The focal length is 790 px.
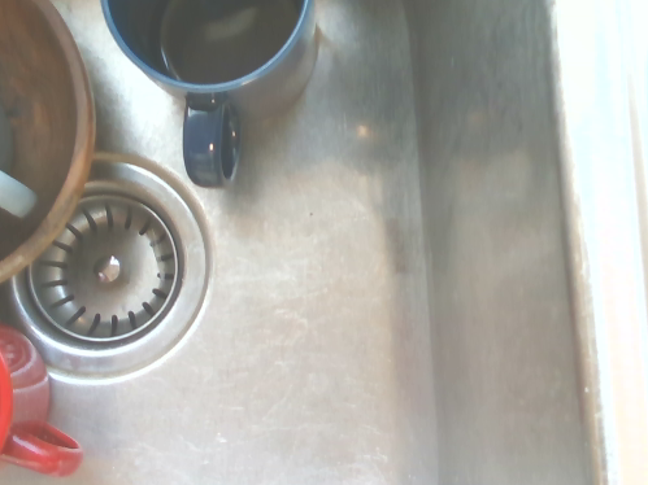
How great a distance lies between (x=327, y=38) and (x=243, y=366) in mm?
173

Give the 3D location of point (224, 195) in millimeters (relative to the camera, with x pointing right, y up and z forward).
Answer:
(-51, 24, 398)

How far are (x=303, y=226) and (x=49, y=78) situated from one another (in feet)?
0.473

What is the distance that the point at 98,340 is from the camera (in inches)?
15.48

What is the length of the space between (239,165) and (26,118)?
109 mm

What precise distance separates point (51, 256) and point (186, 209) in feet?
0.236

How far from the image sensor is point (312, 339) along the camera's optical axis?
1.301 ft

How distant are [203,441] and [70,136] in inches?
6.48

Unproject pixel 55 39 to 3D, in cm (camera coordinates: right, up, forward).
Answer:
(-12.5, 9.5, 36.5)

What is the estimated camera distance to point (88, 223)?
39.6cm

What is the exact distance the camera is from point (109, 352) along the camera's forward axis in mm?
392

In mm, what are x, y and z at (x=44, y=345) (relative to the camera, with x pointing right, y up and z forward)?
(-139, -52, 390)

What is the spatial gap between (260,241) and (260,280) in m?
0.020

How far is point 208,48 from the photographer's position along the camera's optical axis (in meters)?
0.394

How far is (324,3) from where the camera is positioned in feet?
1.327

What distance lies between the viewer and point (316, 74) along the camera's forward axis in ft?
1.319

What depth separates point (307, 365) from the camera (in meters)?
0.396

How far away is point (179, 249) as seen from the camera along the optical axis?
15.62 inches
